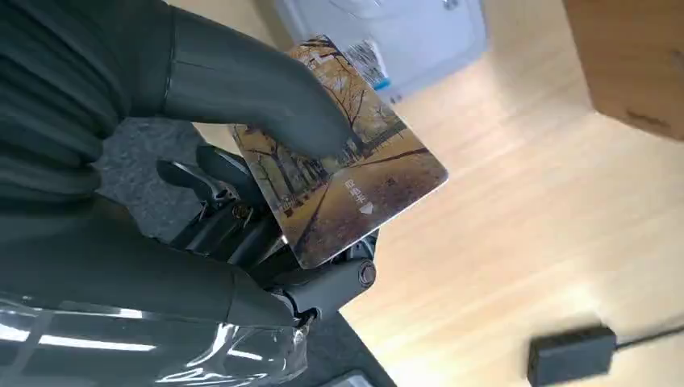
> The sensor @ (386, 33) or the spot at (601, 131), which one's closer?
The sensor @ (386, 33).
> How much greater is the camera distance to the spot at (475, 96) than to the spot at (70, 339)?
14.9 cm.
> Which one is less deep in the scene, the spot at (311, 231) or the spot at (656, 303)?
The spot at (311, 231).
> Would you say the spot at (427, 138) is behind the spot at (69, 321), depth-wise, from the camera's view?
Yes.
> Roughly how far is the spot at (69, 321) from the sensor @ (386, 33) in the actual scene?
18.2 cm.
